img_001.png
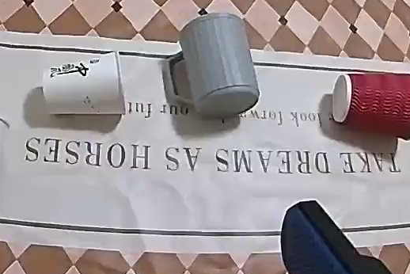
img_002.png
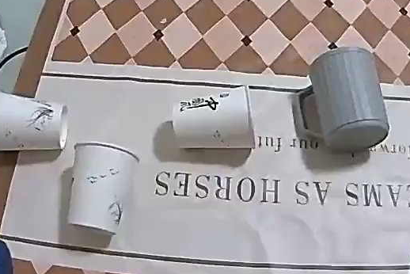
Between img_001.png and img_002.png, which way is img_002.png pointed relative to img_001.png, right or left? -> Left.
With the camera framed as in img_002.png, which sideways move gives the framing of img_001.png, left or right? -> Right.
